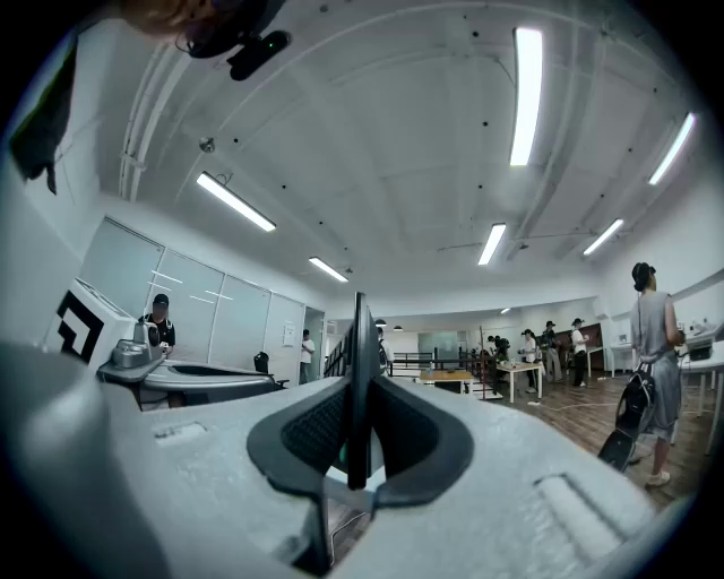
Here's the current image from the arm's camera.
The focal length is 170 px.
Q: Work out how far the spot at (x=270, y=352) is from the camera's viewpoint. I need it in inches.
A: 125.8 in from the camera.
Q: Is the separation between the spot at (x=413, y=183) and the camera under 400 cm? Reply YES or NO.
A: YES.
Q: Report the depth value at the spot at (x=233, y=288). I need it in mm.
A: The spot at (x=233, y=288) sits about 2655 mm away.
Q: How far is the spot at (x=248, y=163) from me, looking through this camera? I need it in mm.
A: About 1918 mm from the camera.
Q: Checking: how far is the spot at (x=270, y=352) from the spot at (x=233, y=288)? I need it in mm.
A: I get 1491 mm.
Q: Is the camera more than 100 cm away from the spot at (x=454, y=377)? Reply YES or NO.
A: YES.
